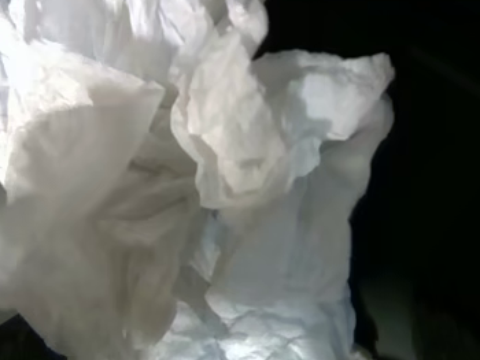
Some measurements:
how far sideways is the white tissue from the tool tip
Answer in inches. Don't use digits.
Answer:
left by one inch
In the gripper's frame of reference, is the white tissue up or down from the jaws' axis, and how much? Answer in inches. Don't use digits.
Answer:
up by two inches
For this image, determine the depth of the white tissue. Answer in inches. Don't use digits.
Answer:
three inches
